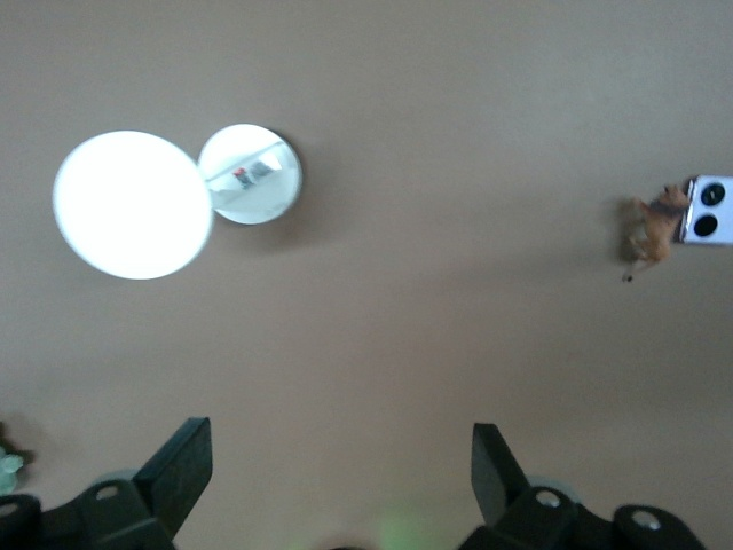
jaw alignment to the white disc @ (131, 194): left by 17.9 centimetres, then up by 11.3 centimetres
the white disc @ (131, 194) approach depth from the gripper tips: 19.4 centimetres
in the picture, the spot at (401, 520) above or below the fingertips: below
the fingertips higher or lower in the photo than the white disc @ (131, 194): lower
